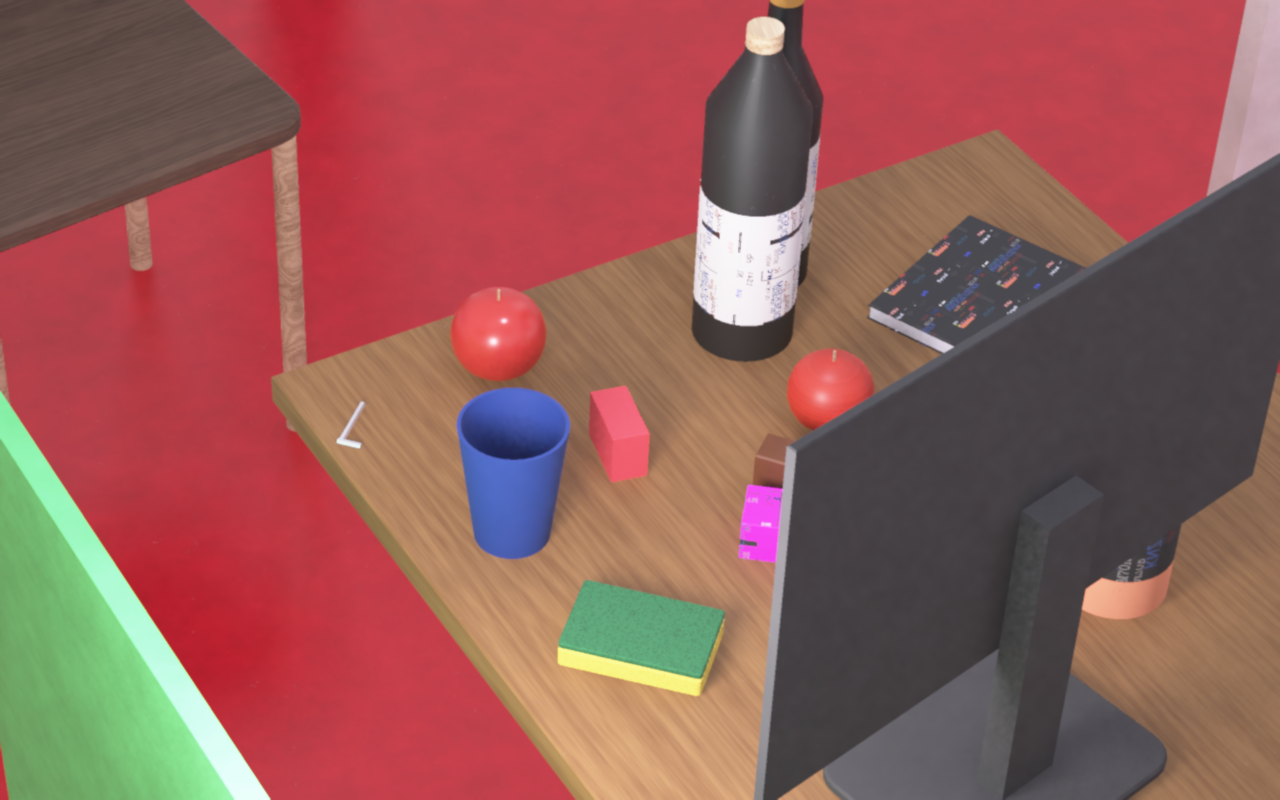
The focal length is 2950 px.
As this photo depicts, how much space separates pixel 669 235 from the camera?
3893 millimetres

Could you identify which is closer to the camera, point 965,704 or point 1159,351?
point 1159,351

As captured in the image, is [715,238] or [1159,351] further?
[715,238]

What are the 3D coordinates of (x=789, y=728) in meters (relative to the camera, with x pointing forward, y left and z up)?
(1.909, -0.097, -0.213)

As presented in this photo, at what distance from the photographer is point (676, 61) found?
4.201 metres

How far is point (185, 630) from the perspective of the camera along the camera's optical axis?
10.857 ft

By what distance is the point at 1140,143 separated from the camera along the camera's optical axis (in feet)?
13.423

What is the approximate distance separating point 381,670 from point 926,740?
1204mm

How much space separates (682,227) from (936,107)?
1.526ft

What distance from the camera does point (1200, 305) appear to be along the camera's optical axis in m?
2.003

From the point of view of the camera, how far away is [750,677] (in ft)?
7.333

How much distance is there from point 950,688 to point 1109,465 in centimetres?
26.9

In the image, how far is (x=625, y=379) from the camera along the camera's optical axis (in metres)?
2.494

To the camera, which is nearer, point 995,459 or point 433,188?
point 995,459

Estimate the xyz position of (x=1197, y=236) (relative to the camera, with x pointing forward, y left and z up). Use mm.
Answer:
(1947, -368, 108)

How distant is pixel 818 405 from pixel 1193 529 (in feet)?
1.045

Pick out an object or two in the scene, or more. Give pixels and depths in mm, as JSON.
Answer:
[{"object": "bottle", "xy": [752, 202], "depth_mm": 2406}, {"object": "hex key", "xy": [349, 428], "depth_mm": 2427}]

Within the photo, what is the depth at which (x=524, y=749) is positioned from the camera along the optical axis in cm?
319.2
